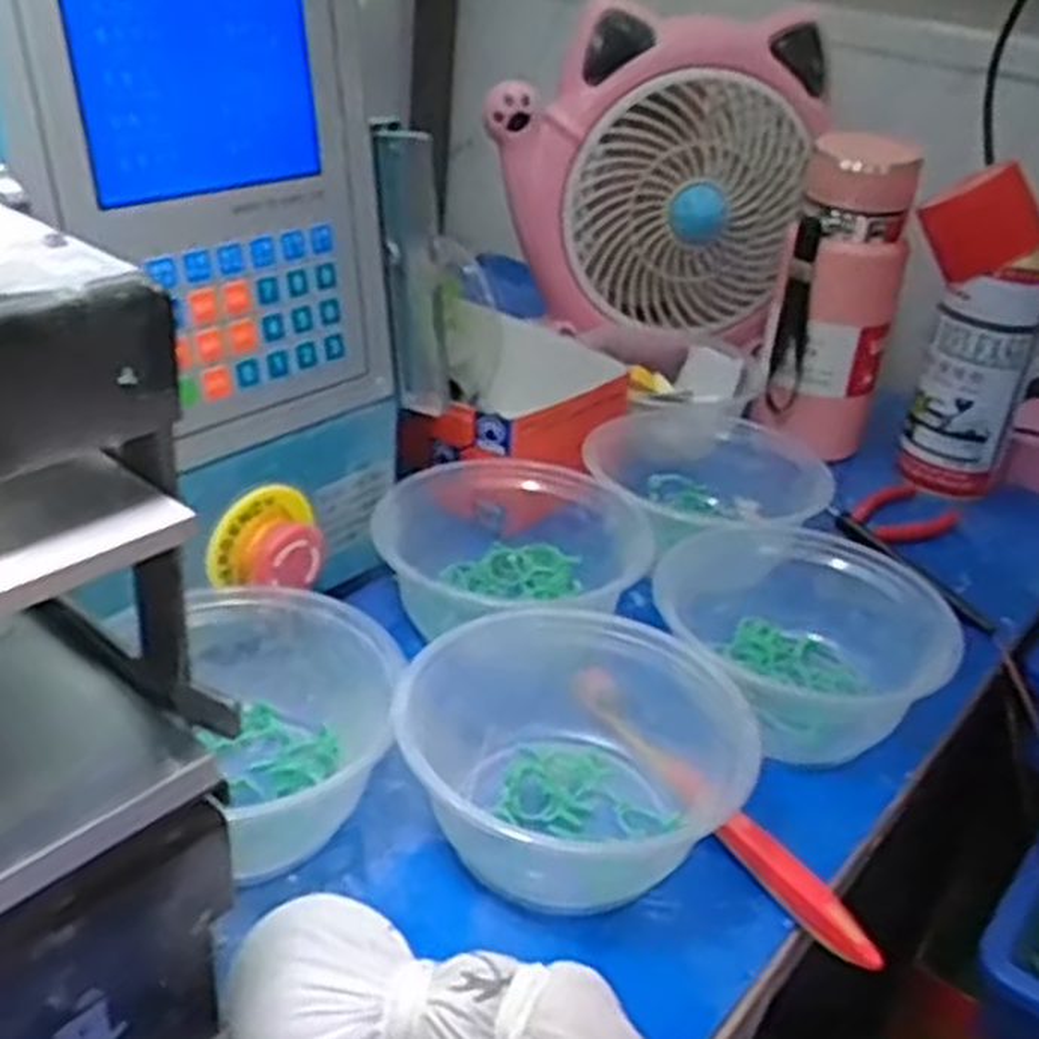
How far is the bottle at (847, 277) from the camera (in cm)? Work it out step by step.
Edges: (878, 134), (803, 443)
Physical size ≈ 21.2 cm
Apparent size = √((878 - 803)² + (443 - 134)²) = 318 px
Focal length ≈ 1100 px
Depth = focal length · physical size / apparent size = 1100 · 21.2 / 318 = 73.3 cm
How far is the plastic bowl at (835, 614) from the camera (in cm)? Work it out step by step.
Edges: (709, 528), (876, 745)
Physical size ≈ 12.9 cm
Apparent size = √((876 - 709)² + (745 - 528)²) = 274 px
Depth = focal length · physical size / apparent size = 1100 · 12.9 / 274 = 51.8 cm
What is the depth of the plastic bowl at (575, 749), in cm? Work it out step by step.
Edges: (396, 742), (762, 742)
Physical size ≈ 14.6 cm
Apparent size = 762 - 396 = 366 px
Depth = focal length · physical size / apparent size = 1100 · 14.6 / 366 = 43.9 cm
